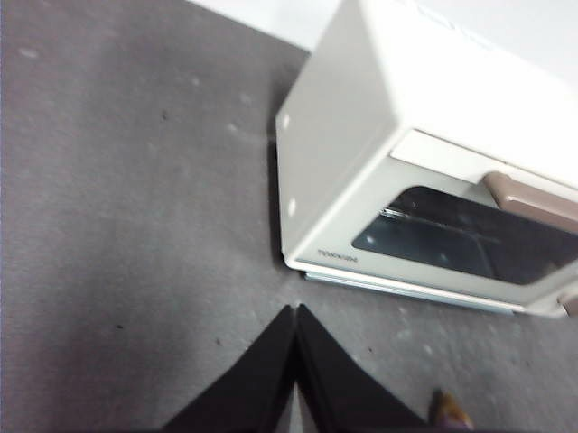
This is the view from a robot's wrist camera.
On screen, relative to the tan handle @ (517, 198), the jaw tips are lower.
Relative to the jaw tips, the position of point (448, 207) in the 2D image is higher.
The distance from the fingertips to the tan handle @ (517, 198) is 208 millimeters.
